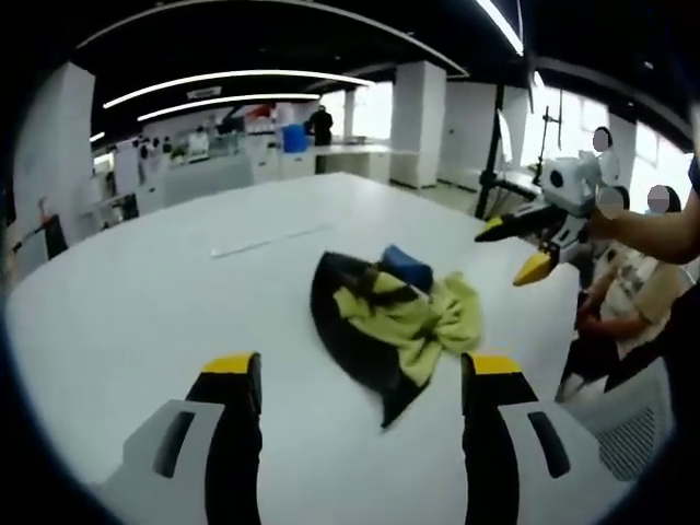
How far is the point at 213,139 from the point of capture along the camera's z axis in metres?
4.204

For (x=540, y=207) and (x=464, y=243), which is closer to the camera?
(x=540, y=207)

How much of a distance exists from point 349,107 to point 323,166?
10.863ft

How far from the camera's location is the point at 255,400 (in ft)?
0.242

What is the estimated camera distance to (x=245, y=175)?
3.370 feet

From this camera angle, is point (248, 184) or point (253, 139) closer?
point (248, 184)

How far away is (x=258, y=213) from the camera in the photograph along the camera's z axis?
63.7cm

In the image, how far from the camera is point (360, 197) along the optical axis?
799mm

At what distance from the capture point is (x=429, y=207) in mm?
753

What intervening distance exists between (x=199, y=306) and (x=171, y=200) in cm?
95.4

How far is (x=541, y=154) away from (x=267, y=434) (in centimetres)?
195.9

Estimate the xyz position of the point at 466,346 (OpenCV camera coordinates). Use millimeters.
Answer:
(132, 108, 249)

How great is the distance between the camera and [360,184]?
963 mm

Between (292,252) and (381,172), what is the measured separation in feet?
9.612

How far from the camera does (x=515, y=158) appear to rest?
318.1 centimetres

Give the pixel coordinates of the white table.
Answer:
(131,295)

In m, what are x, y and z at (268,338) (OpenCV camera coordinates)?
(-0.117, 0.103, 0.271)

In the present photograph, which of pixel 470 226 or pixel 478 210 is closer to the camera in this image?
pixel 470 226
